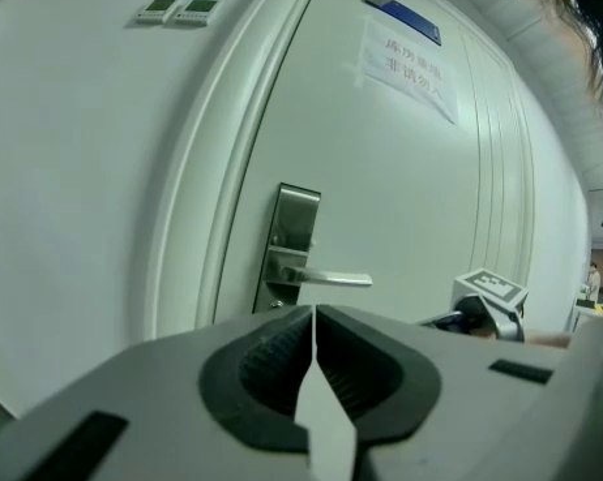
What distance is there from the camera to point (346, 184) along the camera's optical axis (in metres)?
0.319

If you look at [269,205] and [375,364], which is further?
[269,205]

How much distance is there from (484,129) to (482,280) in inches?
22.61

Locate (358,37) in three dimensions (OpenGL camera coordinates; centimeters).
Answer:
(12.4, 45.1, -29.2)

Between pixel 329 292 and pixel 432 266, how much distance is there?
24.0 centimetres

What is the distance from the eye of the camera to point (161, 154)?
253 millimetres

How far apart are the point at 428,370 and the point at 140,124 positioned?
42.5 centimetres

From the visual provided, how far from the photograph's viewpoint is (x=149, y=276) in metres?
0.251

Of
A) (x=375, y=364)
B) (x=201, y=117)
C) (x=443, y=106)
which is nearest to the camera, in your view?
(x=375, y=364)

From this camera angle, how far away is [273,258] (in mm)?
297

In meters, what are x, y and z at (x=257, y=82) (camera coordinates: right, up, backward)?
(-0.079, 0.266, -0.269)

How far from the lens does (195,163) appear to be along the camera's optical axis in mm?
253

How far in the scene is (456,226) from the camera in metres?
0.386

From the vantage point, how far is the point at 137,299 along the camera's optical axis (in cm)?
26.0

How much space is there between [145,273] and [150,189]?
12.5cm

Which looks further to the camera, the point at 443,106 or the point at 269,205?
the point at 443,106

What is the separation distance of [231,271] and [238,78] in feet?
1.028

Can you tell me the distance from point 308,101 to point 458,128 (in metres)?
0.404

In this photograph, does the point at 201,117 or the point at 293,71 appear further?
the point at 293,71

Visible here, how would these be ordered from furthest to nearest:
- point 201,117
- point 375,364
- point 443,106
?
point 443,106
point 201,117
point 375,364

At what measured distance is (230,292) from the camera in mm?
299

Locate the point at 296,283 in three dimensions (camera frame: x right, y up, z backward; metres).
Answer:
(-0.007, -0.067, -0.306)

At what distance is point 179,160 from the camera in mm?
243
